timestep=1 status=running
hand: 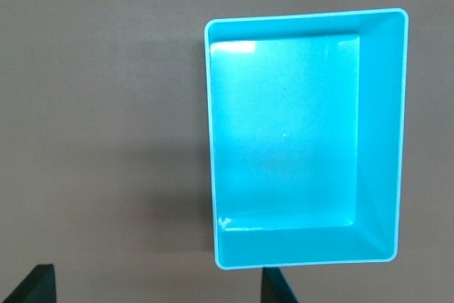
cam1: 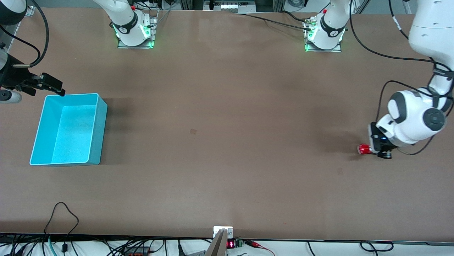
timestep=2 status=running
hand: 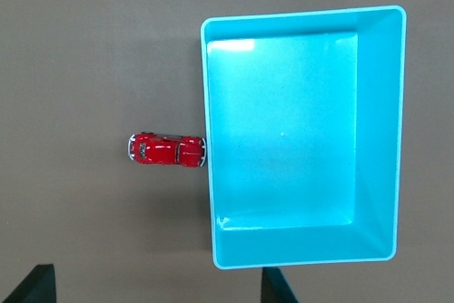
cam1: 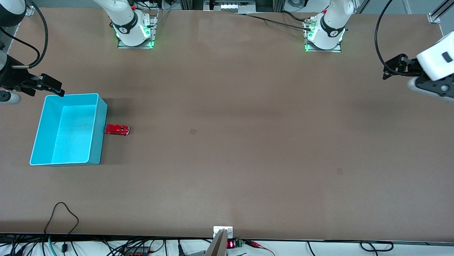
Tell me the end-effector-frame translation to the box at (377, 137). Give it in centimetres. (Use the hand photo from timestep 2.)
Right: 27.6 centimetres, up: 3.7 centimetres and forward: 31.3 centimetres.
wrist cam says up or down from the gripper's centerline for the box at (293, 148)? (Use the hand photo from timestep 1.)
Up.
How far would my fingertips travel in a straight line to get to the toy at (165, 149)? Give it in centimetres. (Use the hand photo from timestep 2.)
Approx. 34.3 centimetres.
